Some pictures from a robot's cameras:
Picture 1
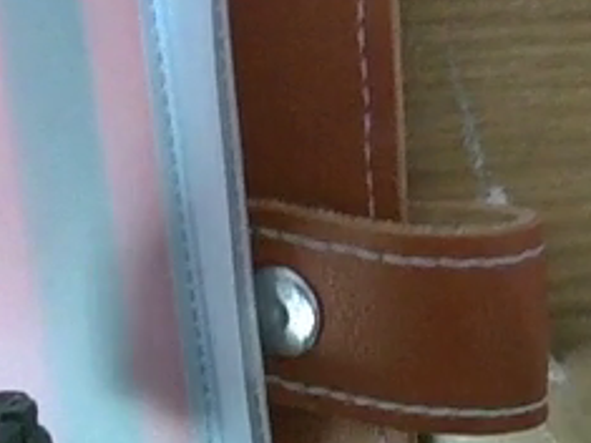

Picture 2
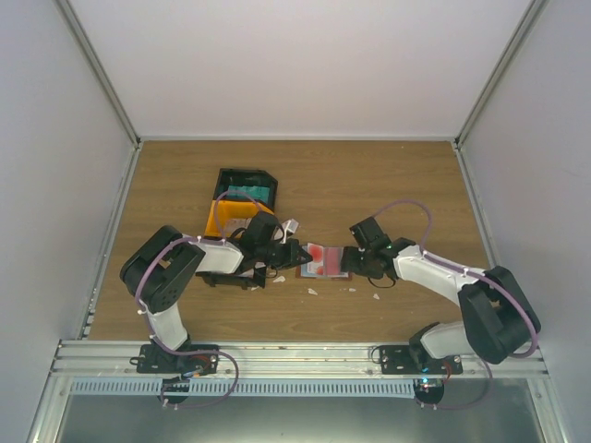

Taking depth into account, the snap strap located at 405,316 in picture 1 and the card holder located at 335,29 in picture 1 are 3.0 cm apart.
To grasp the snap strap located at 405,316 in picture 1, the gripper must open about 2.9 cm.
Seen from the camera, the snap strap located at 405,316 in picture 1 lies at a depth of 9.8 cm.
